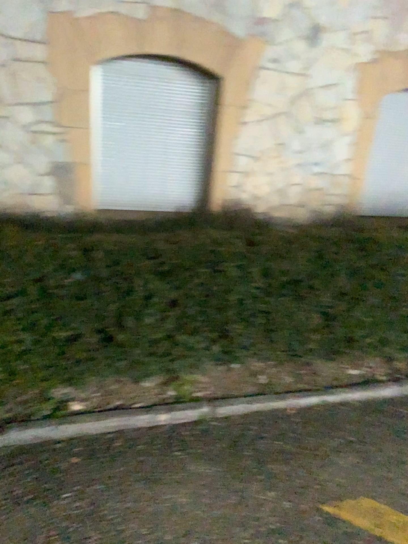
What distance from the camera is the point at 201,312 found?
6.57 feet

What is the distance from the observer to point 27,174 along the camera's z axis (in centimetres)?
446

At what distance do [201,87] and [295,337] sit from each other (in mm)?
3471

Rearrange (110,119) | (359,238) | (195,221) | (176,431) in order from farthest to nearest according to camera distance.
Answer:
(110,119) > (195,221) > (359,238) > (176,431)

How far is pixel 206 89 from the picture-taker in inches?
188

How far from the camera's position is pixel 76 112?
4.47 m

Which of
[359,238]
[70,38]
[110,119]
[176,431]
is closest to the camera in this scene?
[176,431]

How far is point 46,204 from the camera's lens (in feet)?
15.0

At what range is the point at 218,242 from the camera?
2.04m

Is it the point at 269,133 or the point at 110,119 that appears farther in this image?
the point at 269,133

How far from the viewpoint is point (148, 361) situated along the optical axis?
2.05 m

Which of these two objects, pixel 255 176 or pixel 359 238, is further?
pixel 255 176

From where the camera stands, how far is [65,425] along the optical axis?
196cm

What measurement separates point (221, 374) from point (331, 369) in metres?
0.63

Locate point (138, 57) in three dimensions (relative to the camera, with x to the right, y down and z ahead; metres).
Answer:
(-0.64, -2.06, 4.43)

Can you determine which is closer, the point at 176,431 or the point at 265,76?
the point at 176,431

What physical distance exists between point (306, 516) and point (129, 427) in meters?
0.80

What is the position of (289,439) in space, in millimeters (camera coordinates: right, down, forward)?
(383, 776, 2006)

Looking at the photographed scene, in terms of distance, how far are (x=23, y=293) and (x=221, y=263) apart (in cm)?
82

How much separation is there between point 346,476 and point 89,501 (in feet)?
3.34

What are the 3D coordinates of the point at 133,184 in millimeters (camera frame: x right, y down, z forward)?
(-747, -874, 4840)

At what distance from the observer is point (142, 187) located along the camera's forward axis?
16.0 feet

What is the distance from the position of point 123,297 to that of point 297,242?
86 cm
